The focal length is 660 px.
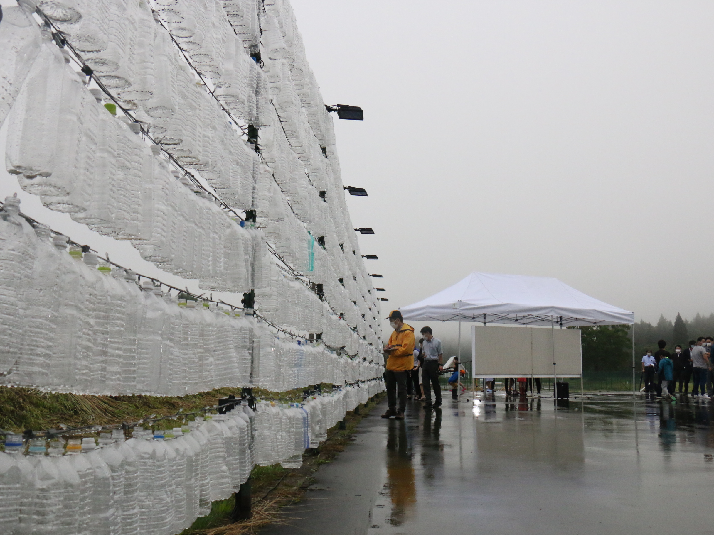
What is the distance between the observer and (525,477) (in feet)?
18.6

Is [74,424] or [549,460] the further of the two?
[549,460]

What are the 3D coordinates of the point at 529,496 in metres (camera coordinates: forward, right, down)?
(4.91, 1.27, 1.69)

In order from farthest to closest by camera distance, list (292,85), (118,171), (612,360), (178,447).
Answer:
(612,360) → (292,85) → (178,447) → (118,171)

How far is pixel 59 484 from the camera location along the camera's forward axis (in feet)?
5.78

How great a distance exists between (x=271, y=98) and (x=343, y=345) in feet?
16.4

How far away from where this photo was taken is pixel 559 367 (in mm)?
18486

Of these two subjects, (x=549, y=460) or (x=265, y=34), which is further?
(x=549, y=460)

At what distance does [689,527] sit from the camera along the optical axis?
13.3 feet

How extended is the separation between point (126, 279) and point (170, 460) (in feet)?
2.31

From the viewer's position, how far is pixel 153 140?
106 inches

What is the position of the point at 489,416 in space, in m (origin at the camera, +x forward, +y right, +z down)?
(12.19, 2.43, 2.73)

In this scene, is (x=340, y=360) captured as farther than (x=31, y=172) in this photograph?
Yes

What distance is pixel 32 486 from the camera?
5.56ft

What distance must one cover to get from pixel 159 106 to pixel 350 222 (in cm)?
1066

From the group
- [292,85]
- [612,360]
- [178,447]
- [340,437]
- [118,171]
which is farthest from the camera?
[612,360]

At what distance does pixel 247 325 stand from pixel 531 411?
36.8ft

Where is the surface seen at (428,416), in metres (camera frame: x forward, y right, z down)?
(12.07, 1.29, 2.70)

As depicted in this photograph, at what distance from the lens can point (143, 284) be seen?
2.50 m

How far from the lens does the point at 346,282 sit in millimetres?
11124

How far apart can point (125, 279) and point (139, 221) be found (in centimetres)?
22

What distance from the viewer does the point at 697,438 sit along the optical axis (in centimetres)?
876

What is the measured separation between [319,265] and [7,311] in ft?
17.9
